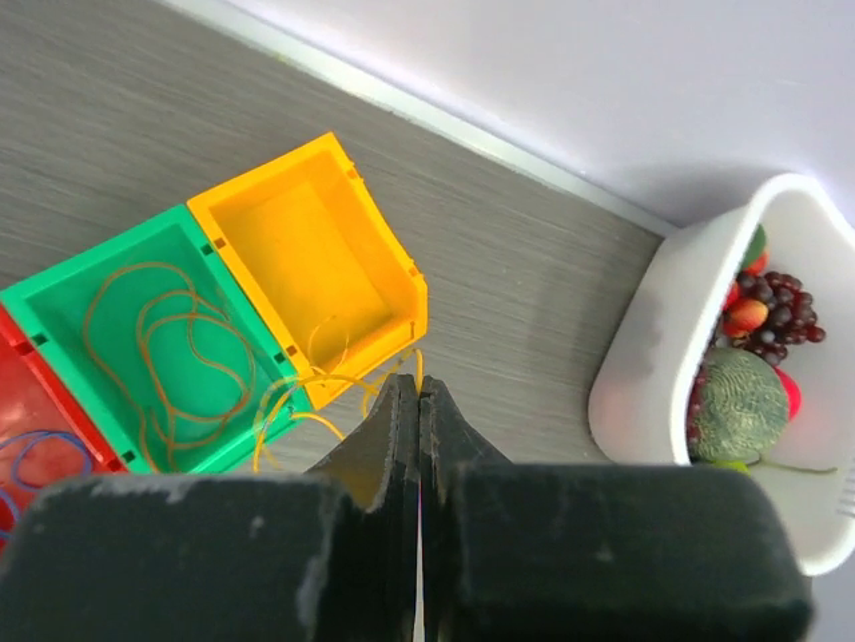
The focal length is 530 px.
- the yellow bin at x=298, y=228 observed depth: 45.7 centimetres
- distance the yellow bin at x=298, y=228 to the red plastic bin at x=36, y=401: 23.5 centimetres
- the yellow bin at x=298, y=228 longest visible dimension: 17.9 centimetres
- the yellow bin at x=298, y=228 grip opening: 11.8 centimetres
